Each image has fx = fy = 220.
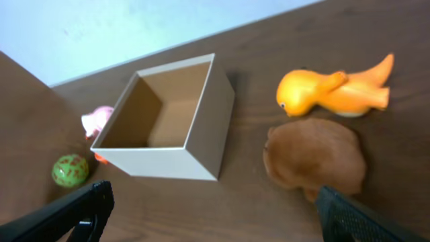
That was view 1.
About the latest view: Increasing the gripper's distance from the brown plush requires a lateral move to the left.
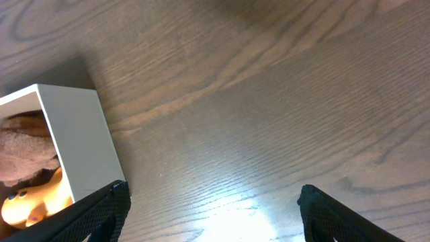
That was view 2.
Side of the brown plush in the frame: left.
